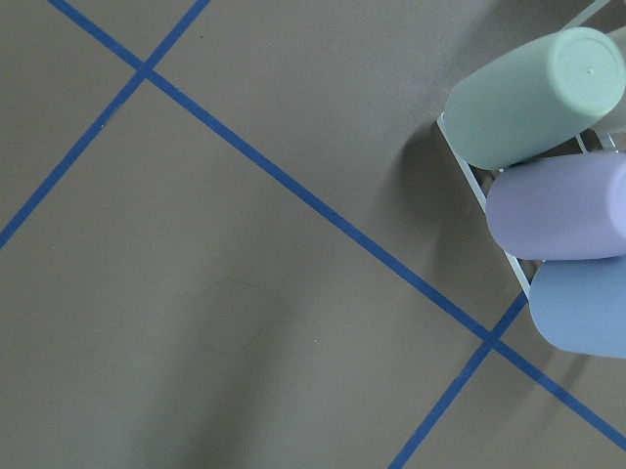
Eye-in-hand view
**Check: pixel <83, 185> nearer than 300 mm to camera?**
No.

**What is the depth value of pixel <327, 216>?**
From the lens, pixel <327, 216> is about 409 mm away.

**depth of pixel <419, 95>**
The picture puts pixel <419, 95> at a depth of 417 mm.

**Find the distance between pixel <21, 204> and the camera.**
The range from the camera to pixel <21, 204> is 405 mm.

**What's the camera's distance to pixel <205, 36>?**
Seen from the camera, pixel <205, 36> lies at a depth of 418 mm.

**Find the distance between pixel <379, 164> and the camera.**
In camera coordinates, pixel <379, 164> has a depth of 413 mm.

